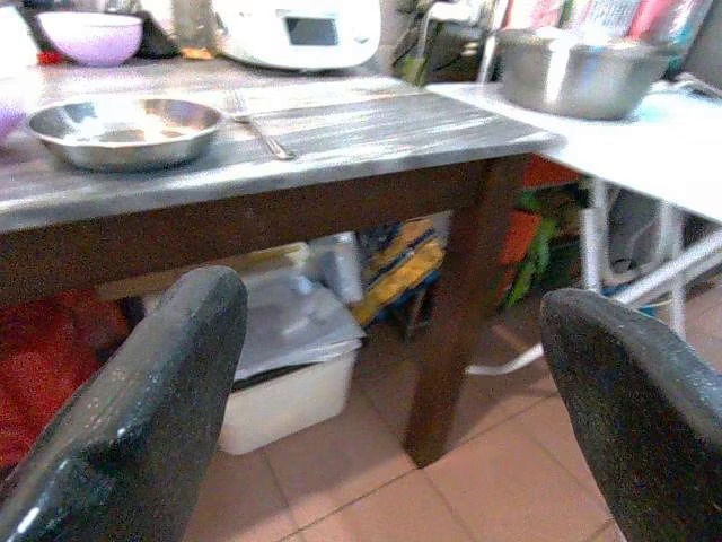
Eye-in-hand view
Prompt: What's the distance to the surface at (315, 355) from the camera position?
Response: I'd say 90.7 centimeters.

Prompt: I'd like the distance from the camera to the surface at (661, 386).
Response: The depth is 6.5 centimeters.

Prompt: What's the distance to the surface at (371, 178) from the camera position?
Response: Roughly 48.8 centimeters from the viewpoint.

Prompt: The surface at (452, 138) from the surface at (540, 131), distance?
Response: Roughly 15.7 centimeters in a straight line.

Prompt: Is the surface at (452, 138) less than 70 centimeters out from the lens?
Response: Yes.

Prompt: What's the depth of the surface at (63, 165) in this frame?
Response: It's 37.6 centimeters away.

